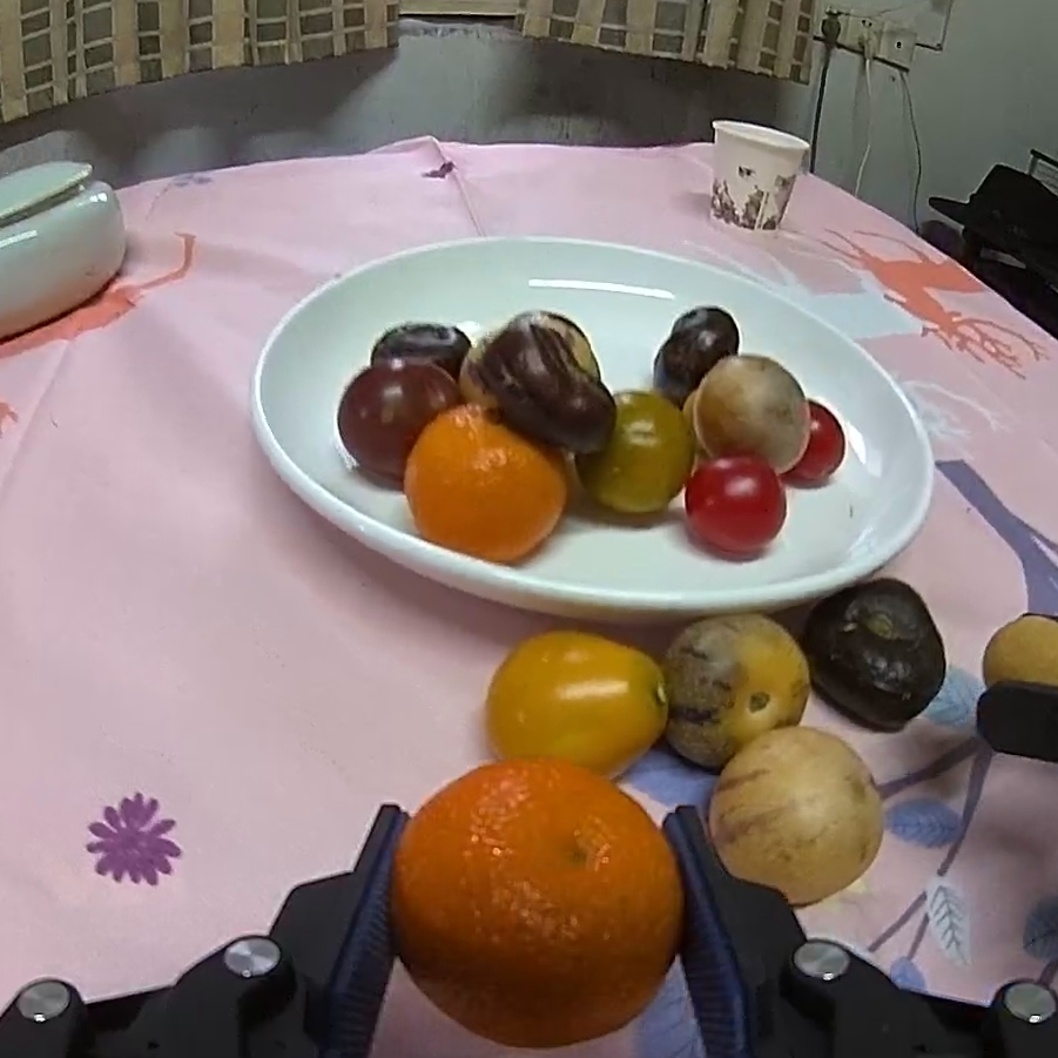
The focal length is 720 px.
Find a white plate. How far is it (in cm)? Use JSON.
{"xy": [850, 525], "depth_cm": 23.6}
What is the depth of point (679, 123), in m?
0.959
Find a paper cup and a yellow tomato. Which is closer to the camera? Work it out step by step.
Paper cup: pixel (759, 164), depth: about 41.1 cm
Yellow tomato: pixel (583, 700), depth: about 15.9 cm
Compare the depths: 15.9 < 41.1
Closer: yellow tomato
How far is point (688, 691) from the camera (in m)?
0.168
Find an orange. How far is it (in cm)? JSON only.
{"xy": [537, 896], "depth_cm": 8.8}
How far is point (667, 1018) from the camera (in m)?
0.141
